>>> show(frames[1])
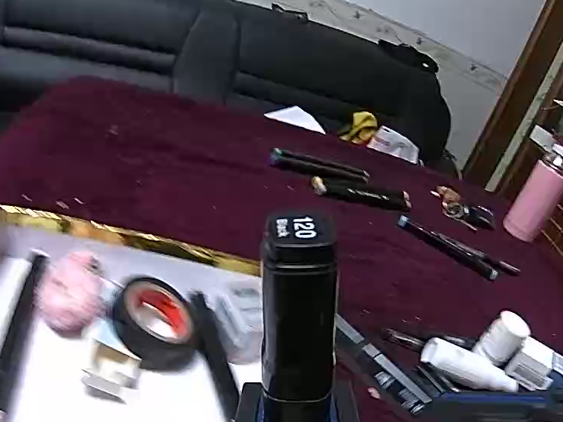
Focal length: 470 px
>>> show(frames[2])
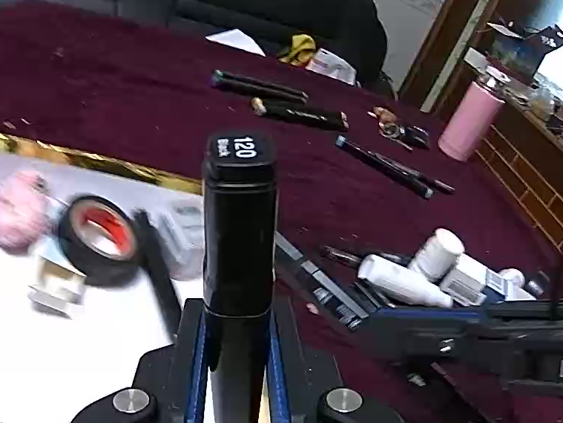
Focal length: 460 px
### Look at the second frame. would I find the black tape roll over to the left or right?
left

